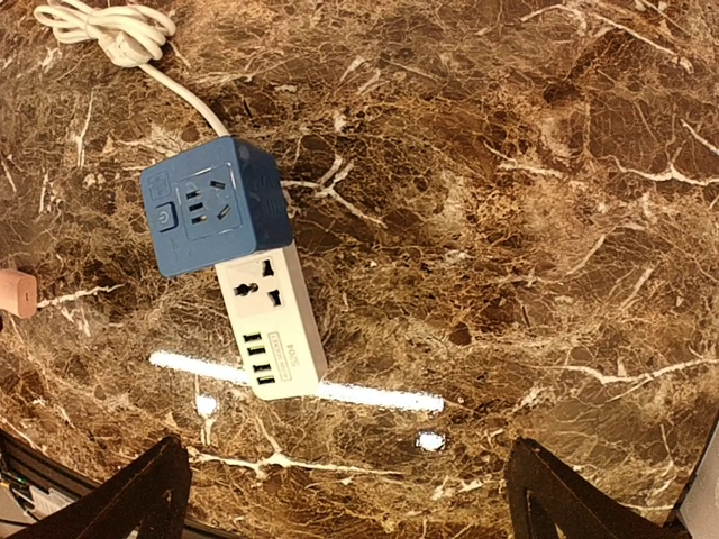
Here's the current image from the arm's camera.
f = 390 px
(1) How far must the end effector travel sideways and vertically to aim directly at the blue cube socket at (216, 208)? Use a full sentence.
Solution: In the wrist camera view, aligning the jaws with the blue cube socket at (216, 208) takes a move of 0.064m to the left and 0.039m up.
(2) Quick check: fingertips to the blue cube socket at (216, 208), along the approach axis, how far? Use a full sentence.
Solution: To be level with the blue cube socket at (216, 208), the gripper must still advance 0.108m.
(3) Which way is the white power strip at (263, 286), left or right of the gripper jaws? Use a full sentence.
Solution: Horizontally, the white power strip at (263, 286) is offset from the gripper to the left.
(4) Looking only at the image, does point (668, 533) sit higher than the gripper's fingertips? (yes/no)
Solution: No.
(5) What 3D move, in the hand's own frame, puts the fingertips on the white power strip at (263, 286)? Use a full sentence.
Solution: In the gripper's frame, the offset from the fingertips to the white power strip at (263, 286) is 0.055m to the left, 0.026m down and 0.150m forward.
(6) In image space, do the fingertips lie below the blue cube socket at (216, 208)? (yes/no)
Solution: Yes.
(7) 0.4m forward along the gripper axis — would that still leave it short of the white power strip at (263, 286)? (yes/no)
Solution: No.
